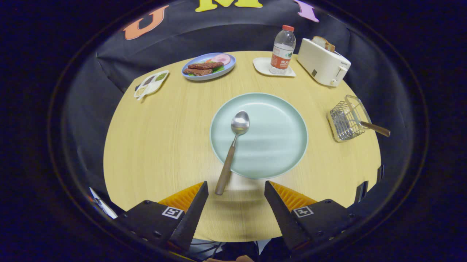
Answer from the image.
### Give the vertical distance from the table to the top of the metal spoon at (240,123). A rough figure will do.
Around 50 mm.

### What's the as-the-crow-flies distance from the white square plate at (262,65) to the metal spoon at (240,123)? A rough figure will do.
Around 306 mm.

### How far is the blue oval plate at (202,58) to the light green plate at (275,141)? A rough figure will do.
Around 473 mm.

